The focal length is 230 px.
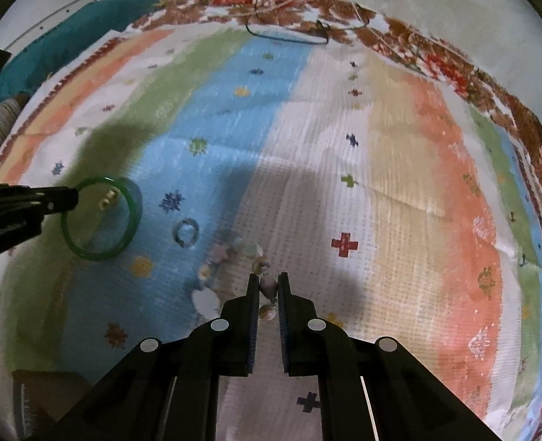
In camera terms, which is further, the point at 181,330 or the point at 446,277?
the point at 446,277

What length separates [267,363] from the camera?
125mm

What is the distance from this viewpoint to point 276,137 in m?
0.21

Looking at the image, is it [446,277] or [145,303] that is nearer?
[145,303]

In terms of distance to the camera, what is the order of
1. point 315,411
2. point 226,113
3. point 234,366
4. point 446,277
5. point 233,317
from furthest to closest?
point 226,113, point 446,277, point 315,411, point 233,317, point 234,366

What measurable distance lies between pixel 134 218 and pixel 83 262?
0.06 meters

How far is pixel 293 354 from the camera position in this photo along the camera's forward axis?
0.211 feet

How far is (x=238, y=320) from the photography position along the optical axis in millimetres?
79

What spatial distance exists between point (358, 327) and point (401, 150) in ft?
0.65

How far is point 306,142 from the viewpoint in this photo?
20.8 cm

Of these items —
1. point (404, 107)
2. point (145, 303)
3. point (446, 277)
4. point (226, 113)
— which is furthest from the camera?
point (404, 107)

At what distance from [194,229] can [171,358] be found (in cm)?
11.4

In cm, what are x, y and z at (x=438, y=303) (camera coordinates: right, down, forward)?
(14.4, 7.0, 14.8)

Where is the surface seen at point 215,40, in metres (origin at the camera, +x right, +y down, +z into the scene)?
(-0.110, -0.355, 0.336)

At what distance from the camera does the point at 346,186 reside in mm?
188

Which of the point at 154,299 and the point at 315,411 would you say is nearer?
the point at 315,411

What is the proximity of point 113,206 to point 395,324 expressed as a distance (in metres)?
0.25

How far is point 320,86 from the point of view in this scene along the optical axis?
268 millimetres

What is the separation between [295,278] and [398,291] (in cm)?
8.3

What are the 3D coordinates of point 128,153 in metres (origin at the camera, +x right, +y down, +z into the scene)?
(-0.147, -0.071, 0.197)

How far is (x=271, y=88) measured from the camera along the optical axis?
0.26m

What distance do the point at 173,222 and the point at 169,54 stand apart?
35.4 centimetres

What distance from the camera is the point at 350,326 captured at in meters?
0.14
